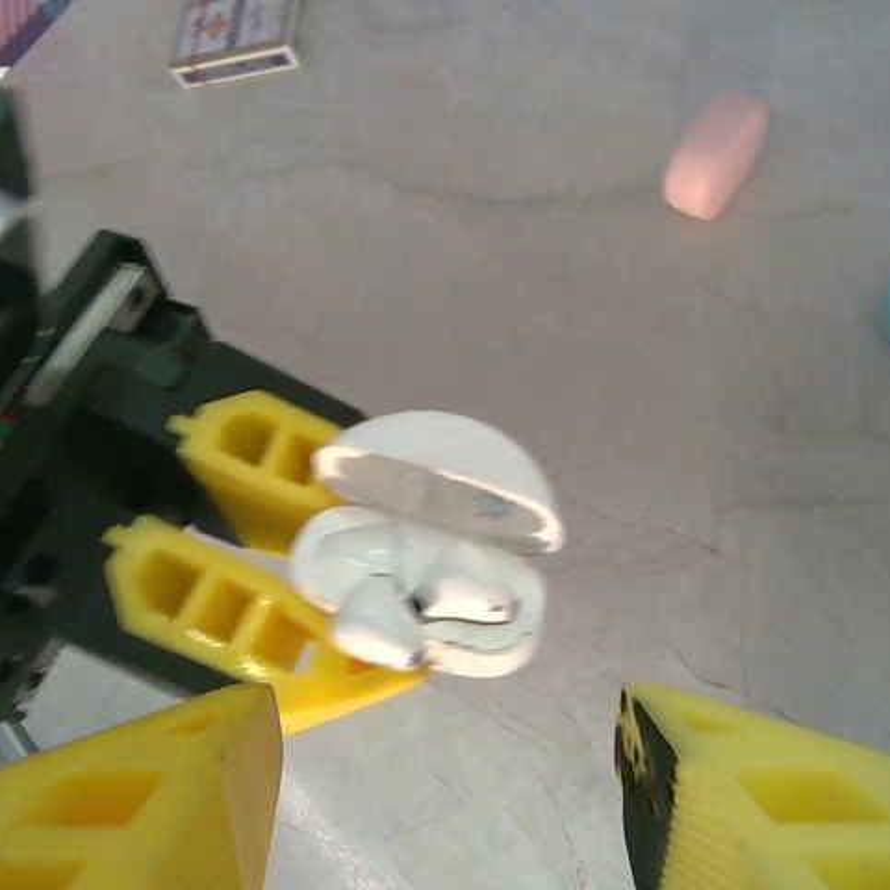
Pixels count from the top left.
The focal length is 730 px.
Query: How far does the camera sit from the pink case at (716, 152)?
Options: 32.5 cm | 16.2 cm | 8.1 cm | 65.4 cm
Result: 32.5 cm
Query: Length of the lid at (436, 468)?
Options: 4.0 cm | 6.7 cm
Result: 4.0 cm
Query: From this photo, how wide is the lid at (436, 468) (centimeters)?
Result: 2.2 cm
